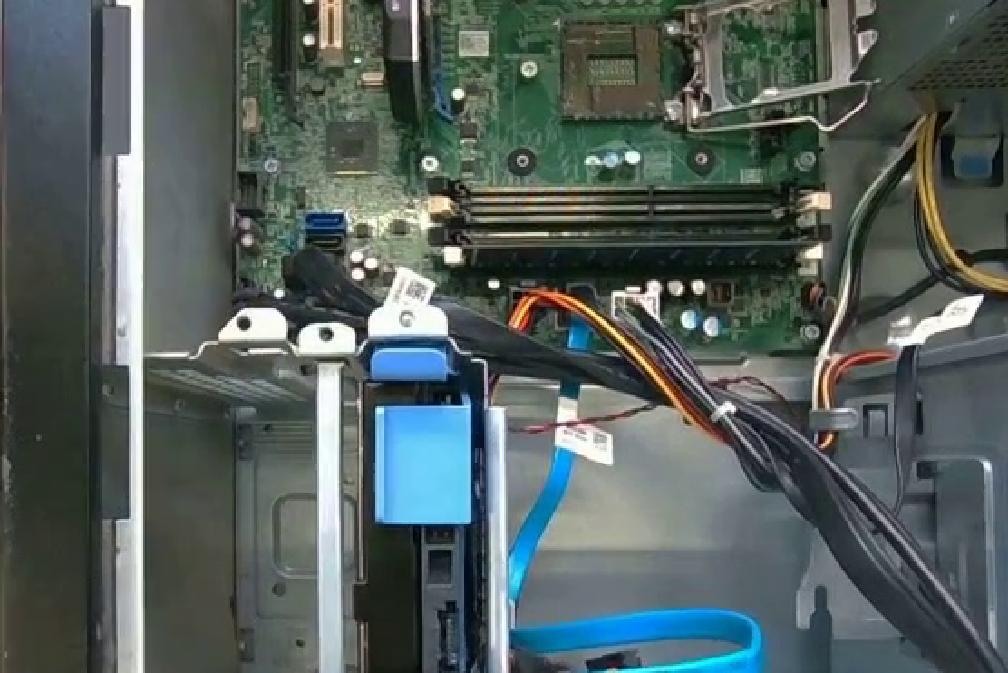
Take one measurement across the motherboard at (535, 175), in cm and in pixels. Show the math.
Actual size ≈ 24.3 cm
Edges: (236, 175), (820, 175)
Size in the image = 820 − 236 = 584 px
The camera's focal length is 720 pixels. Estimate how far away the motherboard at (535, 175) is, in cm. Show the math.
Distance = focal length × actual size ÷ size in the image = 720 × 24.3 ÷ 584 = 30.0 cm
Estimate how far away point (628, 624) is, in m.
0.19
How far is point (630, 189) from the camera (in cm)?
29.1
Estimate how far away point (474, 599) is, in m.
0.17
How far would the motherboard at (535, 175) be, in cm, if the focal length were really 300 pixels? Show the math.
Distance = focal length × actual size ÷ size in the image = 300 × 24.3 ÷ 584 = 12.5 cm
